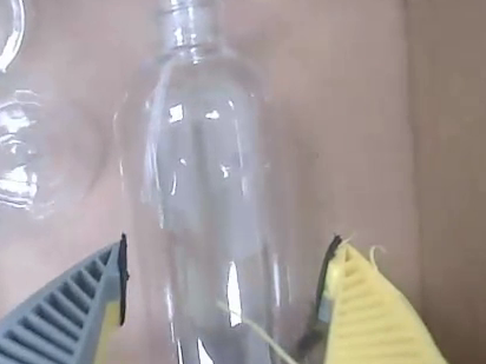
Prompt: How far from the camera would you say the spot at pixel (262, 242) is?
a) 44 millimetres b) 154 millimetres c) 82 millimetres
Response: b)

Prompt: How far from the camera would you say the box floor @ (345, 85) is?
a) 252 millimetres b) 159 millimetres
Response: b)

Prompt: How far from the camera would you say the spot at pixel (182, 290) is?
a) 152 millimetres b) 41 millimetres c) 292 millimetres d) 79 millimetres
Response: a)

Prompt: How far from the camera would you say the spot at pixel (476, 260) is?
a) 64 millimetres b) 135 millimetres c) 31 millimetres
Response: b)

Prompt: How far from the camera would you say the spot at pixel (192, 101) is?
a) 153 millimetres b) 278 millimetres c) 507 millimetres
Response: a)

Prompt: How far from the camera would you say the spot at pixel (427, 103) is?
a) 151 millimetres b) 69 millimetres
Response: a)

